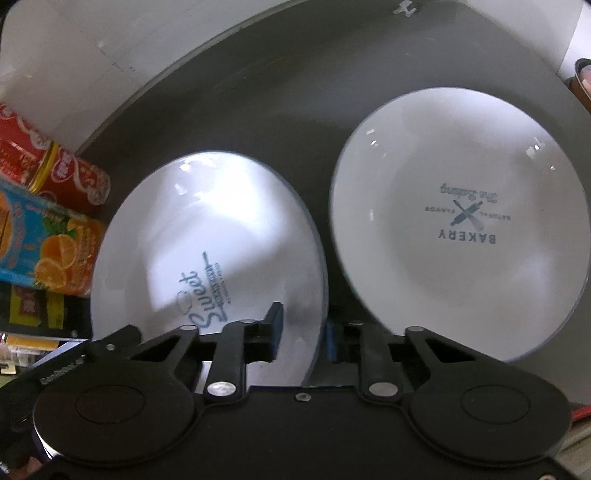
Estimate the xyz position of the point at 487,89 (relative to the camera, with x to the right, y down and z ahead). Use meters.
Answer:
(0.166, -0.141, 0.178)

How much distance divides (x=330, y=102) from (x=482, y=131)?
12.7cm

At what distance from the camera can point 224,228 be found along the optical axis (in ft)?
0.657

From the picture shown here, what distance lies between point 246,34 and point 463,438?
32.5 centimetres

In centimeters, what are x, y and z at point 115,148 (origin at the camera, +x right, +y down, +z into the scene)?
(-23.2, -11.8, 26.4)

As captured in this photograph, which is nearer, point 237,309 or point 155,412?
point 155,412

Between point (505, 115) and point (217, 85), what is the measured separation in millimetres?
279

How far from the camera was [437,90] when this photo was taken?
15.2 cm

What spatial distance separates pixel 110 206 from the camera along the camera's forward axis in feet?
0.863

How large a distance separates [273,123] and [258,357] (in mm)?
196

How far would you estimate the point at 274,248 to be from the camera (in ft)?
0.588

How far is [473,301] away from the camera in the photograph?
14.4 cm

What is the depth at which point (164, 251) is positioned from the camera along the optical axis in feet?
0.696

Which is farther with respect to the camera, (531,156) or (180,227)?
(180,227)

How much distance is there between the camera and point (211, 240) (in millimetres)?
202

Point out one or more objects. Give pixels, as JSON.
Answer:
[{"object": "tall orange juice bottle", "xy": [45, 236]}]

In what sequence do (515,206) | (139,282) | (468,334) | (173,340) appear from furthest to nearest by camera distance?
(139,282), (515,206), (468,334), (173,340)

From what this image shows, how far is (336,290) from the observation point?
17.6 cm
